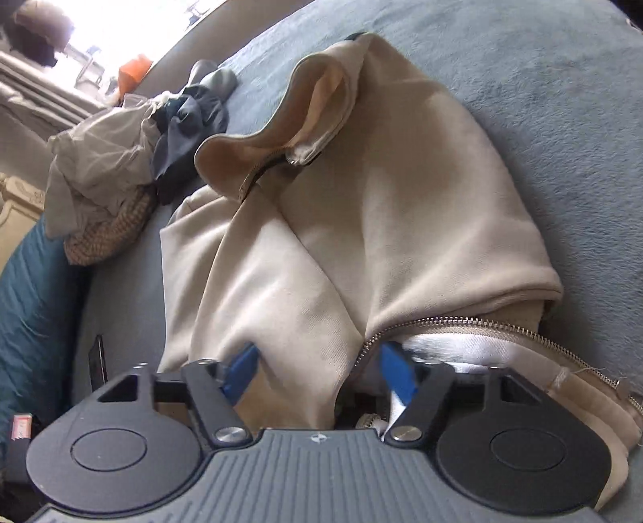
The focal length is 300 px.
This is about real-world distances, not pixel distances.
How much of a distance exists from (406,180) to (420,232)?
3.4cm

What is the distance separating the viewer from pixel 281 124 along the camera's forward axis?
7.17 inches

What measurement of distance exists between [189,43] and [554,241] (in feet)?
5.23

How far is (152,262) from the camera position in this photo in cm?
40.4

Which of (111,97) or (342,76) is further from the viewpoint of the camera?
(111,97)

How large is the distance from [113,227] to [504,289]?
602mm

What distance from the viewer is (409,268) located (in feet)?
0.43

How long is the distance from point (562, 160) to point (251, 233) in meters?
0.23

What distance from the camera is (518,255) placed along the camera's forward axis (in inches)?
4.10

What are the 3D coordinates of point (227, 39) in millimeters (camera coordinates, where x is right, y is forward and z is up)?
(-444, 1030, 1121)

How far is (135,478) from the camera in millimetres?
38

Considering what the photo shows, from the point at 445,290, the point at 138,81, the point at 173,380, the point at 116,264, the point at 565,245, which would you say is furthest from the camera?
the point at 138,81

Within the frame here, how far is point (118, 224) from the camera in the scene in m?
0.46

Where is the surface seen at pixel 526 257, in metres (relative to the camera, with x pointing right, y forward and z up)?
(0.085, 0.103, 0.008)

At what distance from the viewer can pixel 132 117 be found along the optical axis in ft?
1.51

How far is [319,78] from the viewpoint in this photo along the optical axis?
16.0 centimetres

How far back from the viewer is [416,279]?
12.4 cm

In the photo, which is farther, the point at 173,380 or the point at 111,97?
the point at 111,97

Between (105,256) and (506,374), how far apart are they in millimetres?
645

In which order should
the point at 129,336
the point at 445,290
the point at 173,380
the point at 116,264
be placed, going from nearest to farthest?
the point at 173,380, the point at 445,290, the point at 129,336, the point at 116,264

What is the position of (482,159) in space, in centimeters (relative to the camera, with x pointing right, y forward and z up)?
(8.3, 12.9, 6.0)

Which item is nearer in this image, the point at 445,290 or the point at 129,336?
the point at 445,290

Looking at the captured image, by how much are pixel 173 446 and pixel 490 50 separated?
0.38 metres
